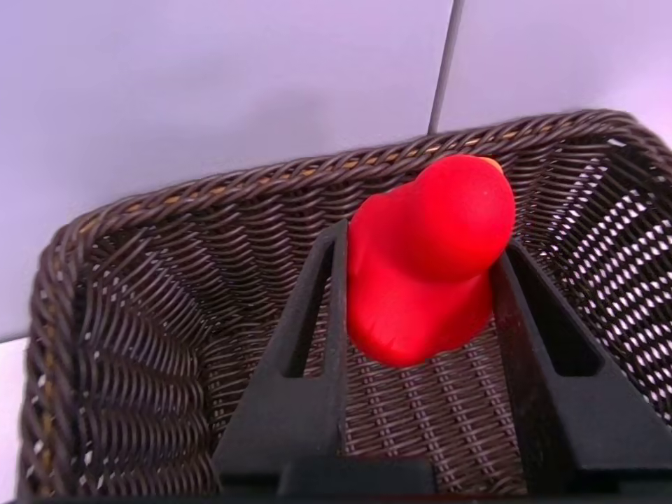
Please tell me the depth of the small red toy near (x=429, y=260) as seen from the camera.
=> 91 mm, roughly.
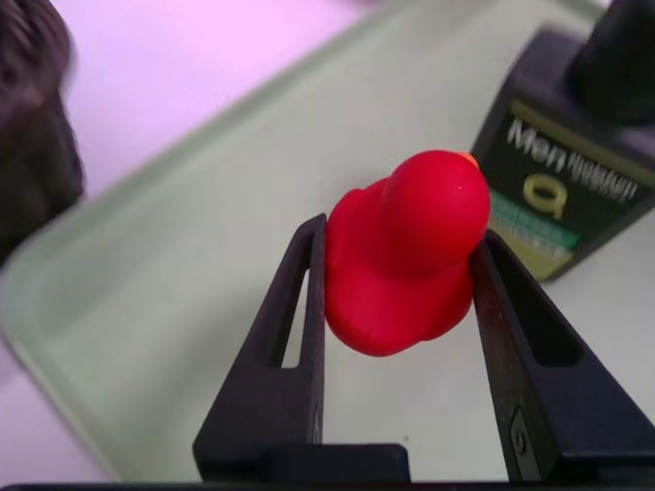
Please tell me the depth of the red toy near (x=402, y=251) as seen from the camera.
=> 97 mm, roughly.
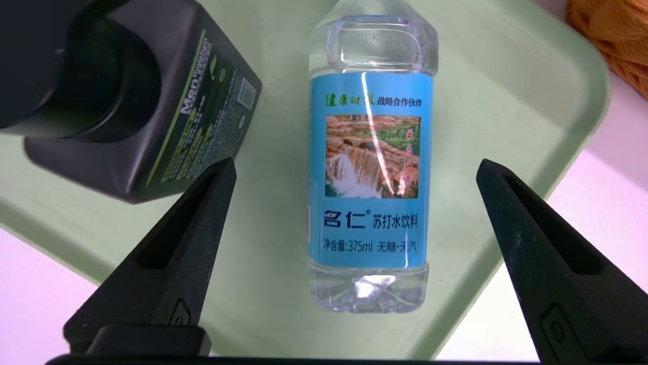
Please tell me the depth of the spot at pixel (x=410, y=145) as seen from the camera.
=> 138 mm, roughly.
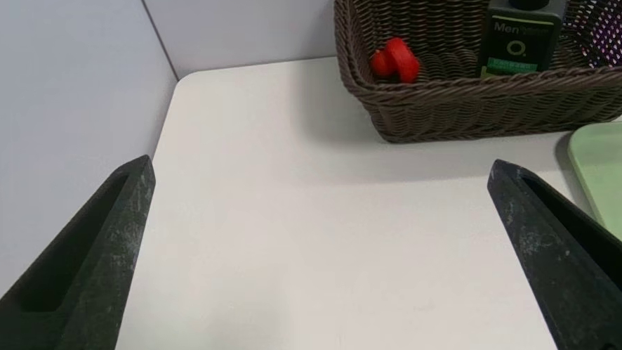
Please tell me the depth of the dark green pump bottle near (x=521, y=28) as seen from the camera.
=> 409 mm, roughly.
